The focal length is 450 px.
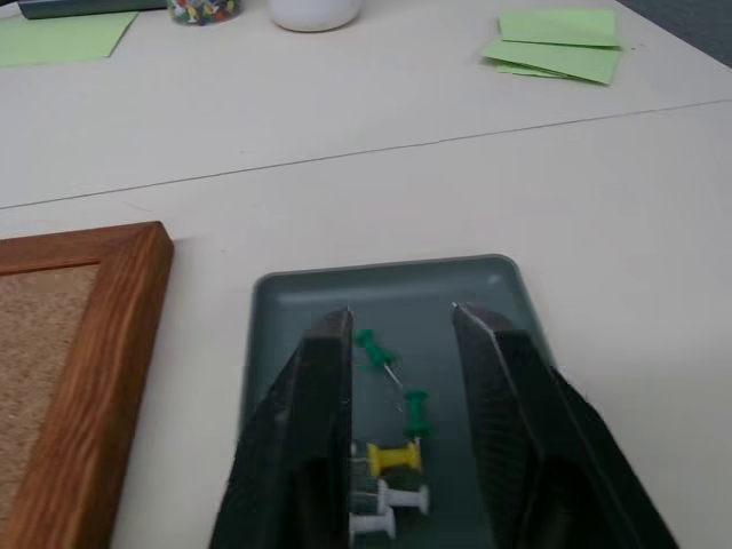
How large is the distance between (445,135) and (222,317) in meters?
0.166

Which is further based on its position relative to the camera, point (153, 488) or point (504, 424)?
point (153, 488)

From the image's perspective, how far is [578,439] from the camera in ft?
0.201

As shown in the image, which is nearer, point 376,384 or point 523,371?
point 523,371

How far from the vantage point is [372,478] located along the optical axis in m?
0.137

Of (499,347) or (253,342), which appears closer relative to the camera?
(499,347)

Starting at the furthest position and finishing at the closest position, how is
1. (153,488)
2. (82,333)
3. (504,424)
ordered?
(82,333), (153,488), (504,424)

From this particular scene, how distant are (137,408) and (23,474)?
1.42 inches

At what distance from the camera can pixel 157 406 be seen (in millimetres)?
162

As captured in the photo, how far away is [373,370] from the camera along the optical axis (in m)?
0.167

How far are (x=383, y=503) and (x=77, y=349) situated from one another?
119 mm

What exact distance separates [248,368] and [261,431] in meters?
0.100

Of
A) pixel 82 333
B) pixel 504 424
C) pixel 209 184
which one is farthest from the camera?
pixel 209 184

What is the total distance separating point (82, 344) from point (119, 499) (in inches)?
2.19

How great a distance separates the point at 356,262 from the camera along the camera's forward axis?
203 millimetres

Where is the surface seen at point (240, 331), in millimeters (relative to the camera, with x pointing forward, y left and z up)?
(182, 48, -23)

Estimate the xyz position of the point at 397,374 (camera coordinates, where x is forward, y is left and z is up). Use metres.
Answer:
(0.165, -0.014, -0.037)

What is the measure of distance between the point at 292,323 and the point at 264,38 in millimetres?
295

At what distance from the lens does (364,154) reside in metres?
0.255

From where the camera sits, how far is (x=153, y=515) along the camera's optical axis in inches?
5.44

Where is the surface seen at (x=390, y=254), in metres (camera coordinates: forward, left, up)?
(0.204, -0.014, 0.009)

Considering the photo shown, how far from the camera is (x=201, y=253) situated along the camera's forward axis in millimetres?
211

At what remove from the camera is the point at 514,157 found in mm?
248
